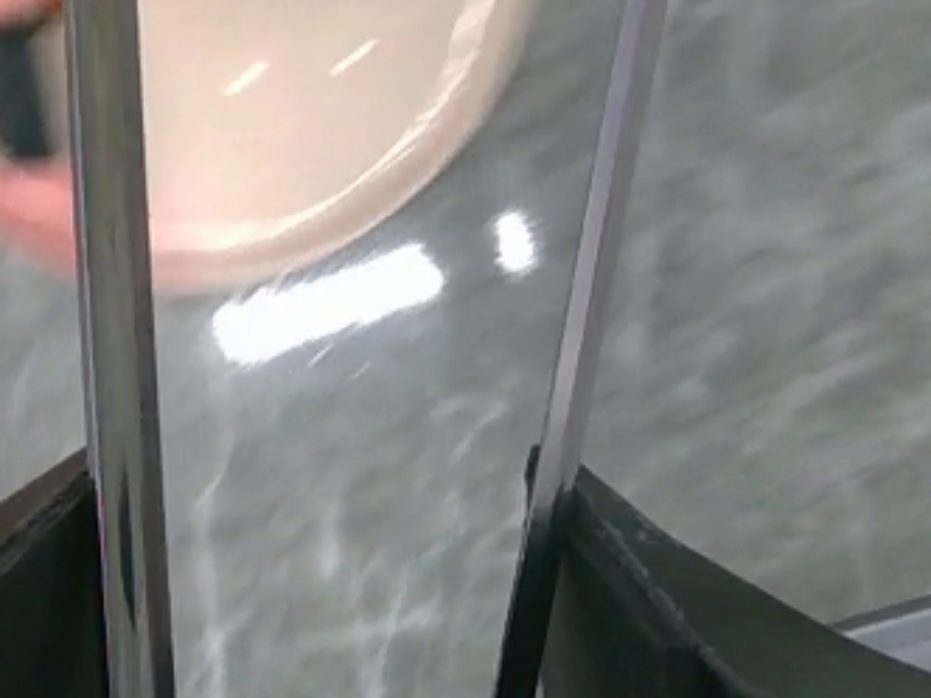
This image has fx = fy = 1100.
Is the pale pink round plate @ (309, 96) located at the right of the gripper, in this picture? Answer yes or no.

No.

